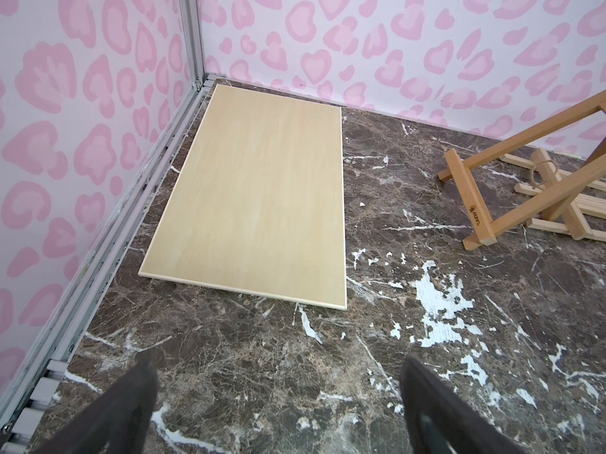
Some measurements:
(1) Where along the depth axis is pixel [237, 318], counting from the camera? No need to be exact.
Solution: about 35 cm
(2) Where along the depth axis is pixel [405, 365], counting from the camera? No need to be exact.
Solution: about 10 cm
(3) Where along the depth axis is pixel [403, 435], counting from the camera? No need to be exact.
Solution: about 32 cm
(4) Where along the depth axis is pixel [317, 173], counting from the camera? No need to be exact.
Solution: about 50 cm
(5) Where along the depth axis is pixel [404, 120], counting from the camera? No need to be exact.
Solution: about 67 cm
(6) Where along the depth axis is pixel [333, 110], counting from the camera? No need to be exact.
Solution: about 60 cm
